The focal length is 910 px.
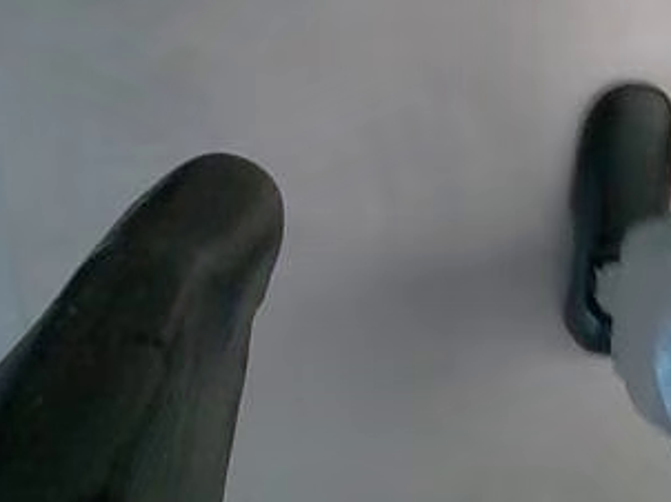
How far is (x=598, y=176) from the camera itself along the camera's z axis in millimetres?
614

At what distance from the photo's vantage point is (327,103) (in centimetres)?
65.7

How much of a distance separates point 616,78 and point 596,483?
304mm

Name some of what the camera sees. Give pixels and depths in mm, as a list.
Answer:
- grey tile floor (389, 16): 636 mm

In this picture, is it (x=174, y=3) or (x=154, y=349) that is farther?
(x=174, y=3)

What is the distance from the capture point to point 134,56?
2.234 ft

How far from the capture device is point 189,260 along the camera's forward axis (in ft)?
0.259

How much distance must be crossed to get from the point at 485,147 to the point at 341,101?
110 millimetres

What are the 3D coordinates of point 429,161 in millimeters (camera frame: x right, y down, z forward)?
(69, -65, 650)

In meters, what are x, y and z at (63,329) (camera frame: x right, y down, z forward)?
(-0.020, 0.006, 0.072)

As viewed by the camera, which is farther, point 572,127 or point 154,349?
point 572,127

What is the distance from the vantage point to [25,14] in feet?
2.277

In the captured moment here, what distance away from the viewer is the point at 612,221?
610mm

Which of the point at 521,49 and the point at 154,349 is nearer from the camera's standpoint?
the point at 154,349

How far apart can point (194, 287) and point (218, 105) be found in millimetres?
611

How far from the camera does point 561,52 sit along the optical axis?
24.38 inches

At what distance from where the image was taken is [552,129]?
0.630 metres
